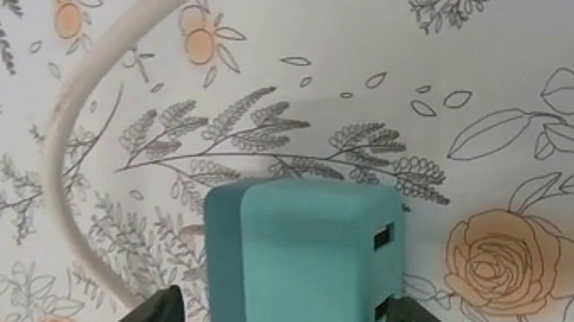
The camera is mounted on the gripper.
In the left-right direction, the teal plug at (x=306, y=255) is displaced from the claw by 0.2 in right.
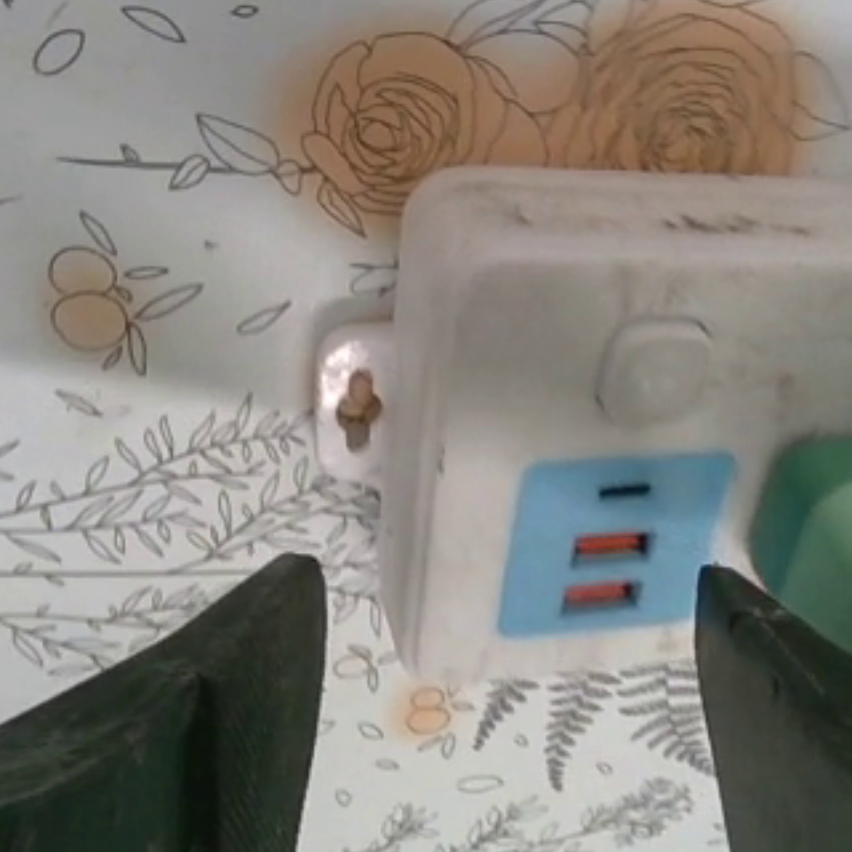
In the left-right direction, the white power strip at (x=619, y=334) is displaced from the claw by 0.6 in right.
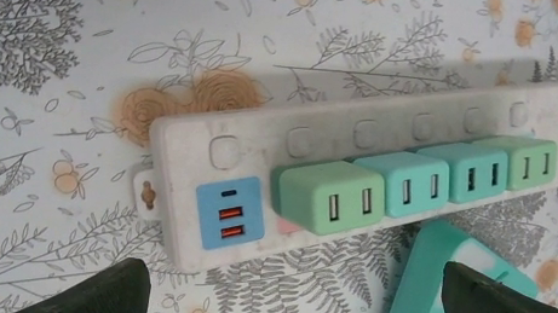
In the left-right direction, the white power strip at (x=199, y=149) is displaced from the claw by 1.8 in left.
